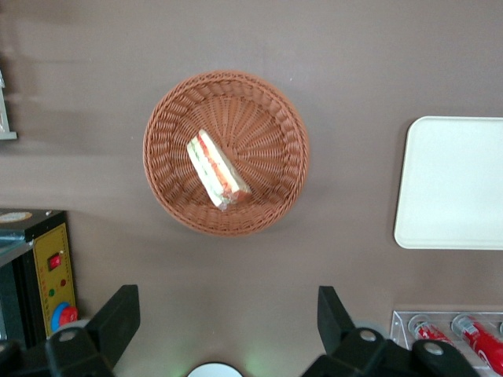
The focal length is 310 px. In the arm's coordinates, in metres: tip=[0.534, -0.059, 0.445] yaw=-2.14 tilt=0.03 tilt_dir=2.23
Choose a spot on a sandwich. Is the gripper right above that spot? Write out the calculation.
Sandwich: pixel (217, 169)
Where the gripper would land: (248, 176)
Error right in the image ≈ -0.048 m
Error up in the image ≈ 0.024 m
Image right, in the arm's axes = (cos(yaw), sin(yaw)) = (cos(-2.14), sin(-2.14)) = (-0.539, -0.842)
Image up, in the arm's axes = (-sin(yaw), cos(yaw)) = (0.842, -0.539)
Move = error right × image right + error up × image up = -0.048 × (-0.539, -0.842) + 0.024 × (0.842, -0.539) = (0.046, 0.027) m
Goal = tip + move = (0.534, -0.059) + (0.046, 0.027) = (0.580, -0.032) m
Length of the move = √(0.046² + 0.027²) = 0.053 m
Lined up (within 0.02 m)? 0.053 ≥ 0.02, so no
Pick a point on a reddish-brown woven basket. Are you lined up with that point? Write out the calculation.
Reddish-brown woven basket: pixel (267, 133)
Where the gripper would land: (248, 176)
Error right in the image ≈ 0.037 m
Error up in the image ≈ 0.081 m
Image right, in the arm's axes = (cos(yaw), sin(yaw)) = (cos(-2.14), sin(-2.14)) = (-0.539, -0.842)
Image up, in the arm's axes = (-sin(yaw), cos(yaw)) = (0.842, -0.539)
Move = error right × image right + error up × image up = 0.037 × (-0.539, -0.842) + 0.081 × (0.842, -0.539) = (0.048, -0.075) m
Goal = tip + move = (0.534, -0.059) + (0.048, -0.075) = (0.582, -0.134) m
Length of the move = √(0.048² + (-0.075)²) = 0.089 m
Lined up (within 0.02 m)? 0.089 ≥ 0.02, so no
